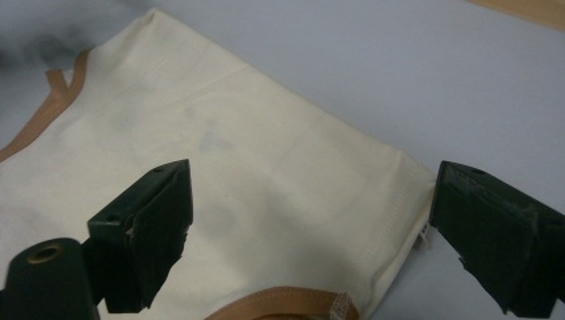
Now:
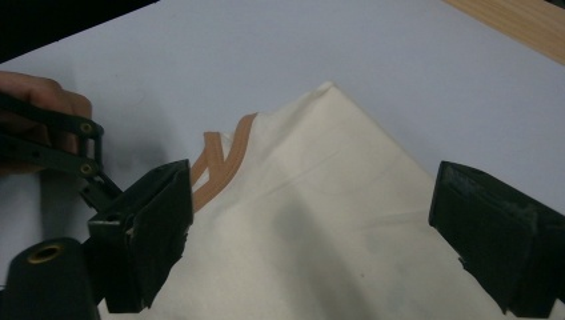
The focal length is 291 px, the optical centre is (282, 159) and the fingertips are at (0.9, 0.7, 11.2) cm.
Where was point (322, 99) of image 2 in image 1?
[151, 24]
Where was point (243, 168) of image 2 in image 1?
[84, 91]
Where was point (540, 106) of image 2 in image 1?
out of view
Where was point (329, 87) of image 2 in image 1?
[155, 12]
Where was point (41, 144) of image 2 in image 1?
out of view
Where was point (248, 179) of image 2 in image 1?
[89, 98]
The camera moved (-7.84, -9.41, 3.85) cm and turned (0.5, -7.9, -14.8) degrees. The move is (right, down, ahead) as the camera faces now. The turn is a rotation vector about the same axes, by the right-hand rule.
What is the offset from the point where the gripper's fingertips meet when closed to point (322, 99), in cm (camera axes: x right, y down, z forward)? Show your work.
Match in image 1: (151, 24)
Lens distortion: small
Without the rotation = (151, 24) rotated by (-0.5, 7.9, 14.8) degrees = (233, 10)
Shift in x = 233 − 322 = -89 px
Pixels from centre = 233 − 282 = -49 px
Depth = (focal length × move right − pixels from centre × move ahead) ÷ shift = (291 × (-7.84) − (-49) × 3.85) ÷ (-89) = (-2281.44 − (-188.65)) ÷ (-89) = -2092.79 ÷ (-89) = 23.5 cm
Right of the camera = (x − centre x) × depth ÷ focal length = (322 − 282) × 23.5 ÷ 291 = 3.2 cm
Down from the camera = (y − centre y) × depth ÷ focal length = (99 − 159) × 23.5 ÷ 291 = -4.8 cm
From the fingertips = (right, down, depth) − fingertips = (3.2, -4.8, 23.5) − (0.9, 0.7, 11.2) = (2.3, -5.5, 12.3) cm
If I closed now, would that point be between the fingertips? no
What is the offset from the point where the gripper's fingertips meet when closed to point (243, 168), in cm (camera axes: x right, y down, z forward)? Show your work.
Match in image 1: (84, 91)
Lens distortion: small
Without the rotation = (84, 91) rotated by (-0.5, 7.9, 14.8) degrees = (159, 59)
Shift in y = 59 − 168 = -109 px
Pixels from centre = 59 − 159 = -100 px
Depth = (focal length × move down − pixels from centre × move ahead) ÷ shift = (291 × (-9.41) − (-100) × 3.85) ÷ (-109) = (-2738.31 − (-385)) ÷ (-109) = -2353.31 ÷ (-109) = 21.6 cm
Right of the camera = (x − centre x) × depth ÷ focal length = (243 − 282) × 21.6 ÷ 291 = -2.9 cm
Down from the camera = (y − centre y) × depth ÷ focal length = (168 − 159) × 21.6 ÷ 291 = 0.7 cm
From the fingertips = (right, down, depth) − fingertips = (-2.9, 0.7, 21.6) − (0.9, 0.7, 11.2) = (-3.8, 0.0, 10.4) cm
If I closed now, would that point be between the fingertips? no
